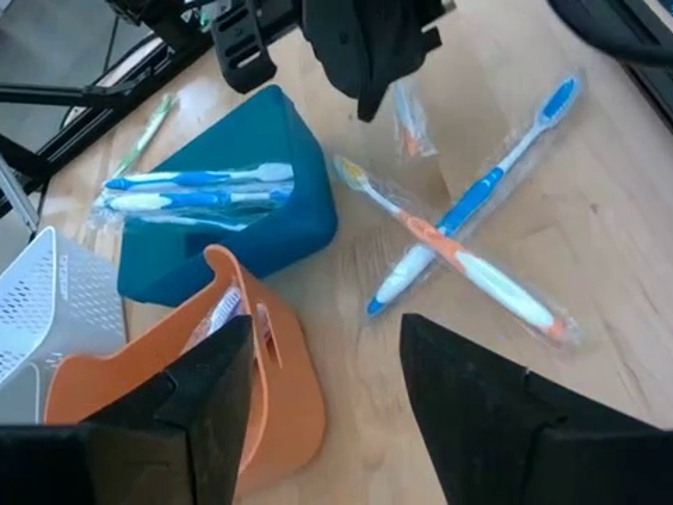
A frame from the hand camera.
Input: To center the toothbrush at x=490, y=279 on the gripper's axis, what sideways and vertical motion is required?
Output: 10.8cm right and 4.7cm down
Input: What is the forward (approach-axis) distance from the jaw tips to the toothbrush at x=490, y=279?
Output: Approx. 14.1cm
